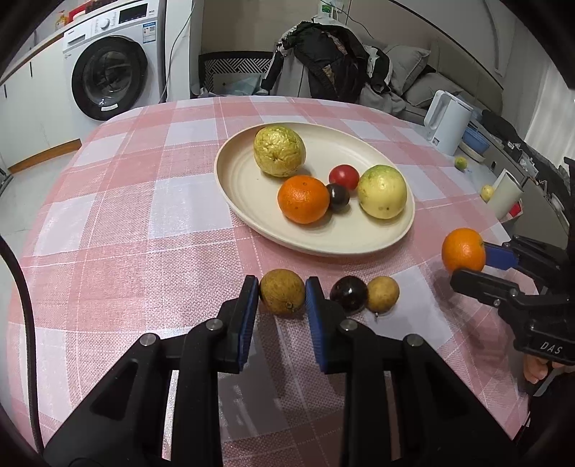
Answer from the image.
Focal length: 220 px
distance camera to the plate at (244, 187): 19.9 cm
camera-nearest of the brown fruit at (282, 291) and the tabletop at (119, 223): the brown fruit
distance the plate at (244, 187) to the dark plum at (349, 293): 12.9 cm
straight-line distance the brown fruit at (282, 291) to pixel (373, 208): 11.2 cm
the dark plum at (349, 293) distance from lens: 12.7 cm
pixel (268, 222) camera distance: 17.6 cm
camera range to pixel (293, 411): 9.2 cm
